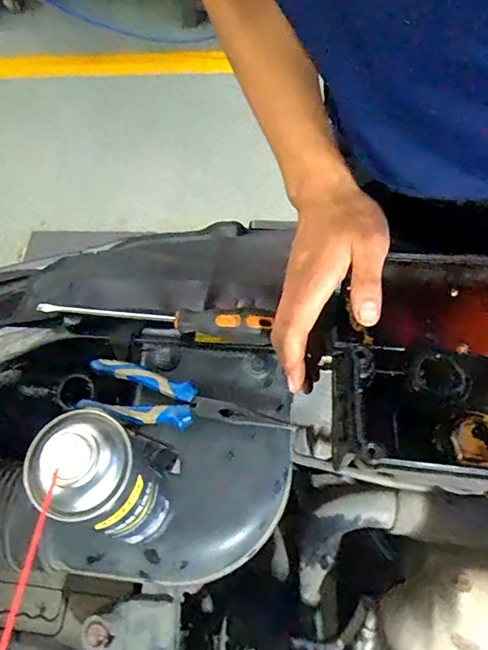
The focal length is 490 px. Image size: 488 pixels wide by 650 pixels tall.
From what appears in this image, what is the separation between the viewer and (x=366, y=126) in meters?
0.45

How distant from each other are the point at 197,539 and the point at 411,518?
21.1 cm

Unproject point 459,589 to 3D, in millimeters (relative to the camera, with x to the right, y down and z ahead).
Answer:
(241, 298, 583)

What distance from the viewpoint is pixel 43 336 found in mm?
494

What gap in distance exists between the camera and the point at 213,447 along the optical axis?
438 millimetres

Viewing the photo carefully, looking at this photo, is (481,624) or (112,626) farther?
(481,624)

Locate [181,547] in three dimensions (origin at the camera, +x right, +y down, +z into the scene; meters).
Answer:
(-0.053, 0.183, 0.404)

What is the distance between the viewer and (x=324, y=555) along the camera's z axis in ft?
1.82

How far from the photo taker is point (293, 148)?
1.476 ft

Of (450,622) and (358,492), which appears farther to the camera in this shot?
(450,622)

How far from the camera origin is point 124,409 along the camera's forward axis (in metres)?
0.44

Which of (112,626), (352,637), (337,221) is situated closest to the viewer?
(337,221)

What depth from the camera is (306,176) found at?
0.44 meters

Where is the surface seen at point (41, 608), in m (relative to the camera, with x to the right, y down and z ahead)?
(-0.209, 0.291, 0.495)

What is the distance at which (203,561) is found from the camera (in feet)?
1.33

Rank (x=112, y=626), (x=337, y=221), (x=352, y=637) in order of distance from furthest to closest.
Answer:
(x=352, y=637)
(x=112, y=626)
(x=337, y=221)

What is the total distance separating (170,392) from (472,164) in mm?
332

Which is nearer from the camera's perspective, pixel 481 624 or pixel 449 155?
pixel 449 155

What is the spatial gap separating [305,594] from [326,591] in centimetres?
2.7

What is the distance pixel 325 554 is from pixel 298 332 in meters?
0.30

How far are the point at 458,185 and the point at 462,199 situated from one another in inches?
0.59

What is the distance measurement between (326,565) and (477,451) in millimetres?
270

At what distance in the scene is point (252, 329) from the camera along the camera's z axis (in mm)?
463
